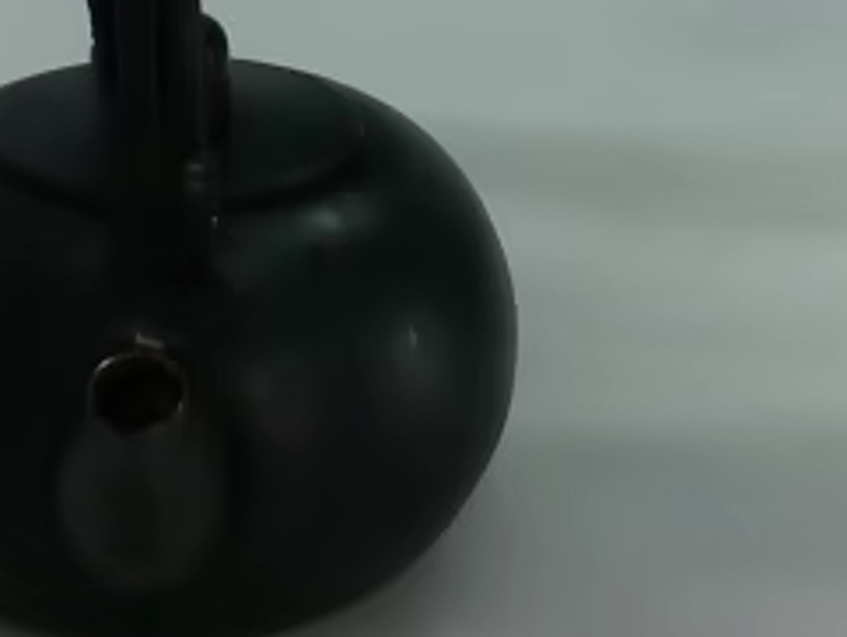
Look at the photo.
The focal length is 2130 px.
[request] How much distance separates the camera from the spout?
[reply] 347 mm
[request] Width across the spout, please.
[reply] 27 mm
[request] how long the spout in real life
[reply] 41 mm
